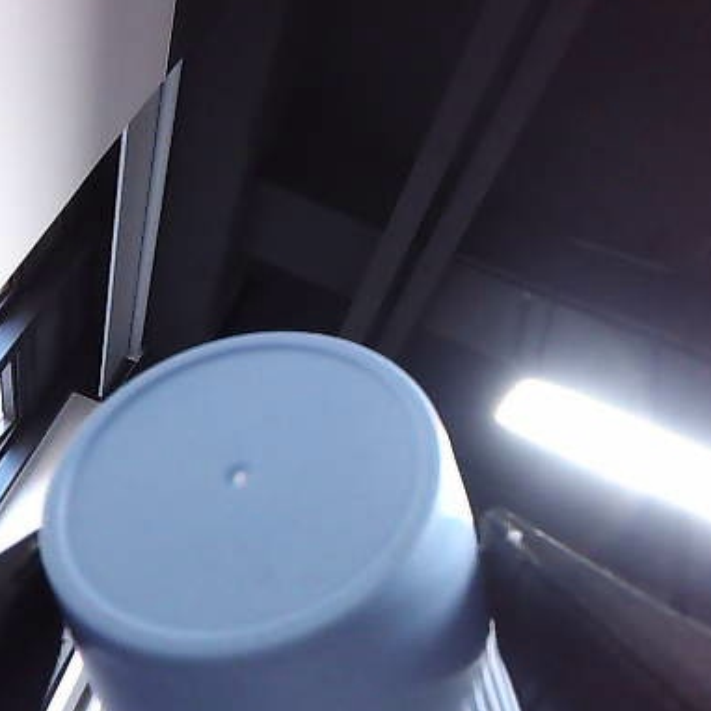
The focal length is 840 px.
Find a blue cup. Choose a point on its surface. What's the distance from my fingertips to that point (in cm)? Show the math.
Where the fingertips would meet: at (275, 542), depth ≈ 13.3 cm
Blue cup: at (259, 548), depth ≈ 10.6 cm
Ahead = object depth − fingertip depth = 10.6 − 13.3 = -2.7 cm
Right of the fingertips ≈ -0.2 cm
Down from the fingertips ≈ -0.5 cm
Total distance = √(ahead² + right² + down²) = √((-2.7)² + (-0.2)² + (-0.5)²) = 2.8 cm
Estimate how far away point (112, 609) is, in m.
0.103
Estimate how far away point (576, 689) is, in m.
0.107
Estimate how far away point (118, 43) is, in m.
1.641
